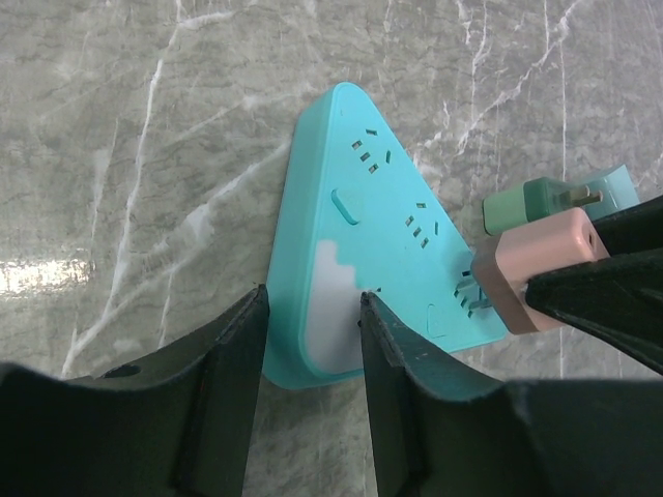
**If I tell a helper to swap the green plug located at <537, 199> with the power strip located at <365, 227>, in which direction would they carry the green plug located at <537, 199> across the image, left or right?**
left

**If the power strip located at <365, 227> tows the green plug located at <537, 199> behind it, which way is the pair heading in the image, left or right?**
left

